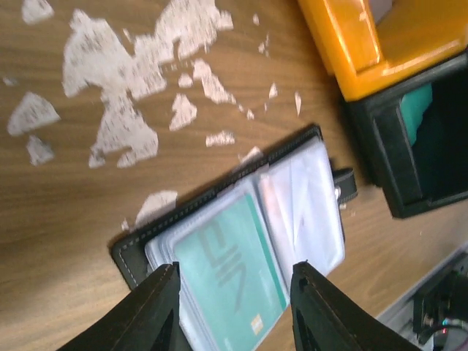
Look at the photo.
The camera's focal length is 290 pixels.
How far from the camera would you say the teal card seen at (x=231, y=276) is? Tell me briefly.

6.1 inches from the camera.

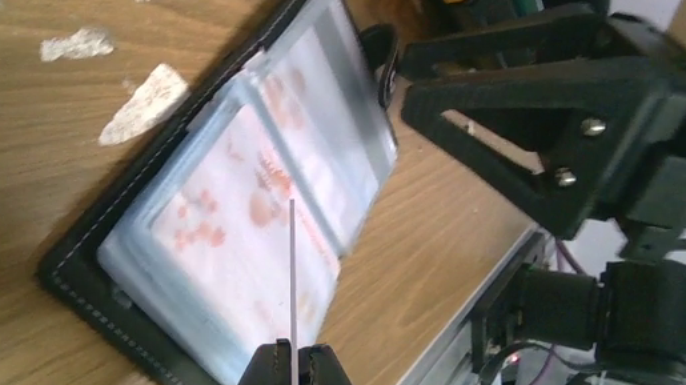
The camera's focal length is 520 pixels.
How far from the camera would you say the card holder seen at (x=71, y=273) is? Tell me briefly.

5.0 inches from the camera.

